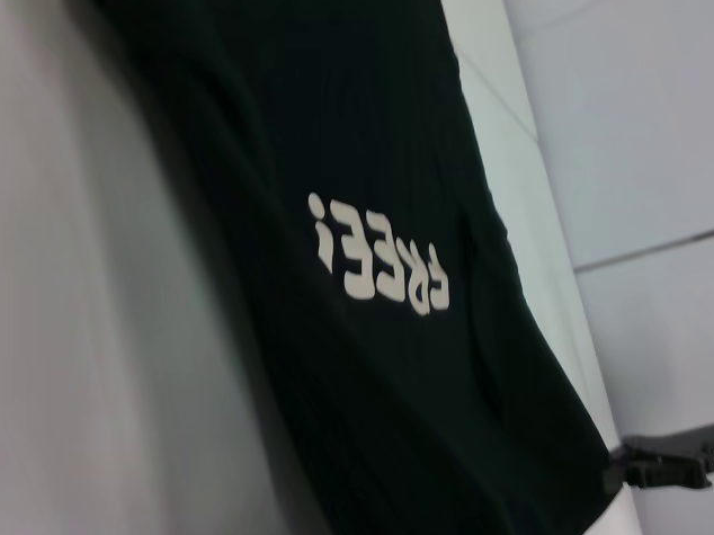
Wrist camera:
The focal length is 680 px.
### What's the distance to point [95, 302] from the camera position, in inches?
8.4 in

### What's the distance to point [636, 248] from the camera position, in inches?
37.8 in

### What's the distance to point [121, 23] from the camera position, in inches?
10.1 in

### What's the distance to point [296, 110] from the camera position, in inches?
14.4 in

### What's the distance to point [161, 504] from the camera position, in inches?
8.5 in

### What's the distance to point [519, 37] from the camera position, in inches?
43.0 in

